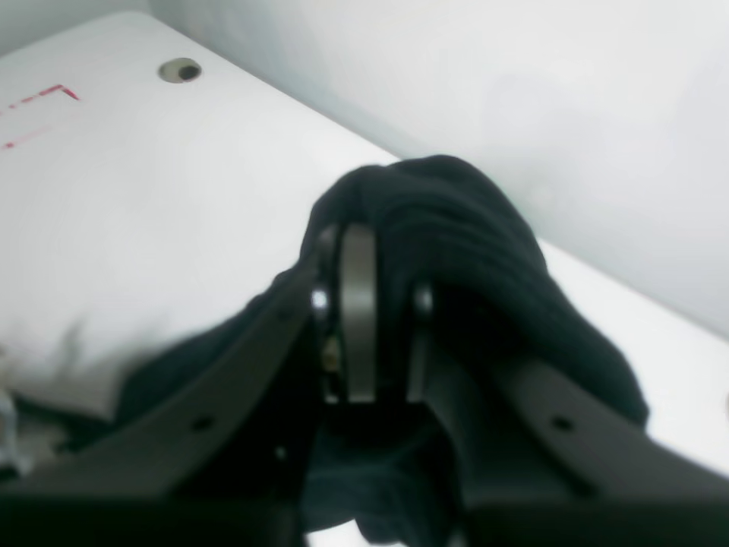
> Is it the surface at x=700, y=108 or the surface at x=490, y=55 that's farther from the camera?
the surface at x=490, y=55
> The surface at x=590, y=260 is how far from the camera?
0.554m
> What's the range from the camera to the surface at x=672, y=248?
0.479m
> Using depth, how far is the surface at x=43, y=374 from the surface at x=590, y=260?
0.645m
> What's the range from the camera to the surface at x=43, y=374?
0.417m
